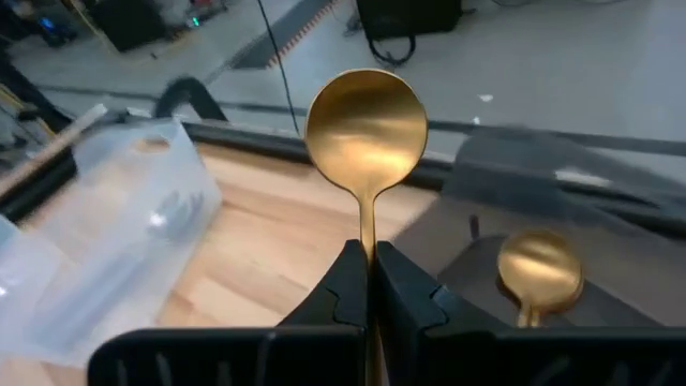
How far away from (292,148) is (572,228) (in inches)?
9.49

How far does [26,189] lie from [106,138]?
0.769 feet

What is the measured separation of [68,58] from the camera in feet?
13.529

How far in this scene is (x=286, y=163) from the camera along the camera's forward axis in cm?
36.2

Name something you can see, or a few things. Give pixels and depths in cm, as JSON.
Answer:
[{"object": "box", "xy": [600, 204], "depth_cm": 21.5}, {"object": "gold spoon", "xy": [366, 121], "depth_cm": 11.8}]

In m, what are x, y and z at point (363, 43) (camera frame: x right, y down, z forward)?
(0.153, -1.003, 2.305)

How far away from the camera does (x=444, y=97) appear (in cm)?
169.0

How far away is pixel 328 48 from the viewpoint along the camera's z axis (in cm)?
239.8

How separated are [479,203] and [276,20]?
3.321 metres

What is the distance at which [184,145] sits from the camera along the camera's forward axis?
29.8cm

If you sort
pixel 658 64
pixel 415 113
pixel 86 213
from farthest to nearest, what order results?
pixel 658 64, pixel 86 213, pixel 415 113

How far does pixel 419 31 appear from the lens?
2.163 meters

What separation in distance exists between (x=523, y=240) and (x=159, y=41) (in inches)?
172.71

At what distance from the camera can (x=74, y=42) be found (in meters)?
4.124

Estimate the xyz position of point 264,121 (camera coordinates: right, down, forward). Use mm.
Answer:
(-439, -419, 1997)

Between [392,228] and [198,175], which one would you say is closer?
[392,228]

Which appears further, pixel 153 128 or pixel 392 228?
pixel 153 128

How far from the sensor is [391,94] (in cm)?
12.0
